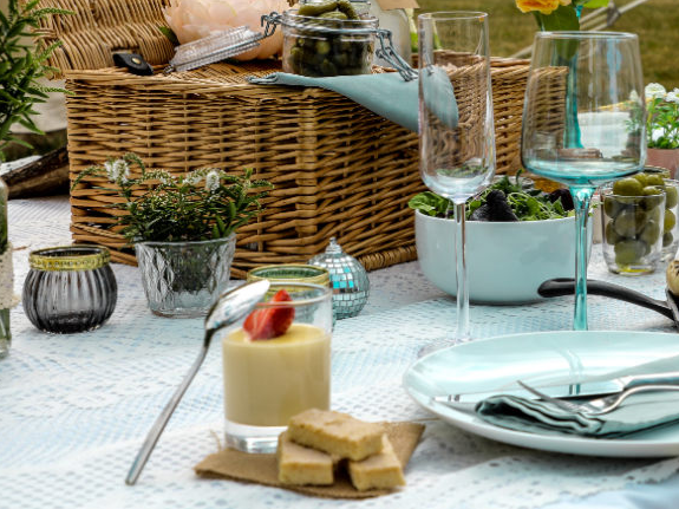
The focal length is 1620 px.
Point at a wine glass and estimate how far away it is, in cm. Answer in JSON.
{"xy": [455, 129], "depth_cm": 109.9}
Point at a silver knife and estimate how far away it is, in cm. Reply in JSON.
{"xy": [629, 383], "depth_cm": 100.9}
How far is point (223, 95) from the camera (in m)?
1.331
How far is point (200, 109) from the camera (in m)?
1.350
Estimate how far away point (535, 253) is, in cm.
126.9
